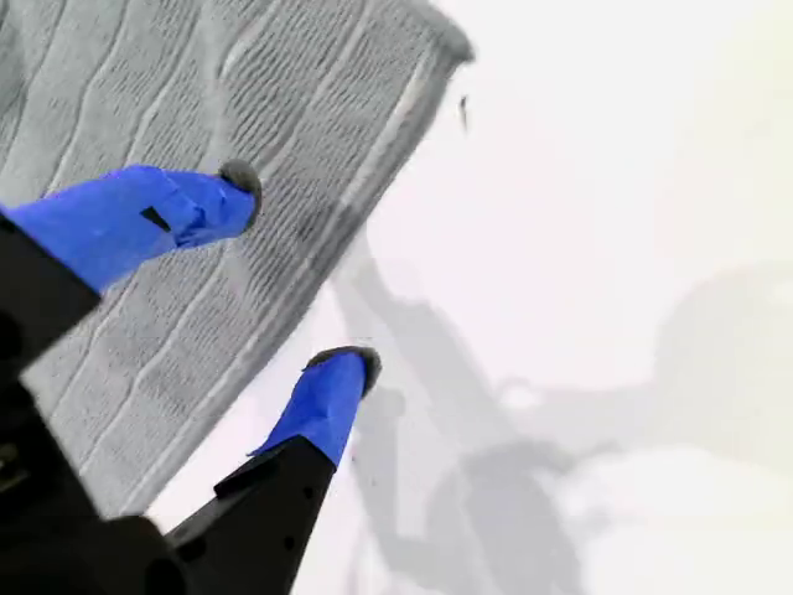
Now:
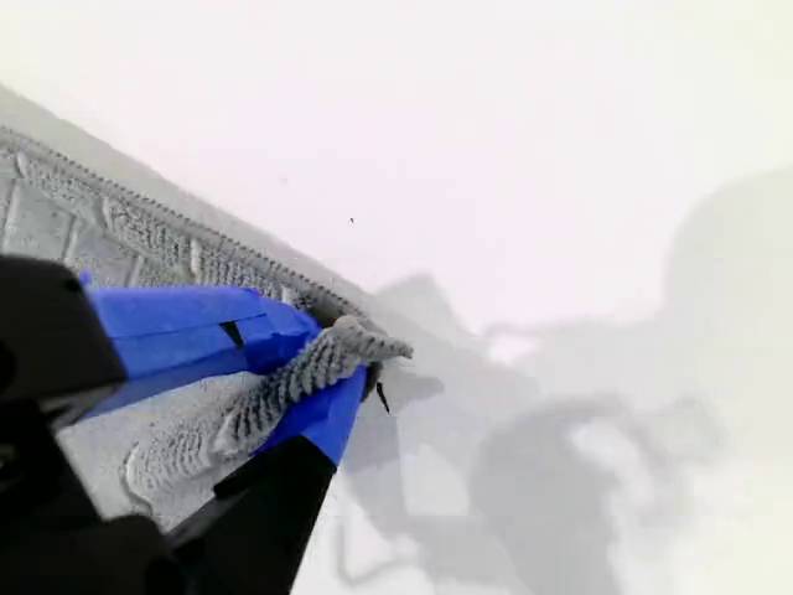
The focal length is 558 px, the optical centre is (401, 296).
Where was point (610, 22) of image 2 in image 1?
out of view
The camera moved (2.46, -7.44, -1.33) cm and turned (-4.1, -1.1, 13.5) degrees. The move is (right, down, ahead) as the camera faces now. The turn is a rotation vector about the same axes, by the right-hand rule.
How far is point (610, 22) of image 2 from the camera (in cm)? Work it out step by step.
Same point in image 1: out of view, so can't triangulate
Depth by eye ≈ 13.8 cm
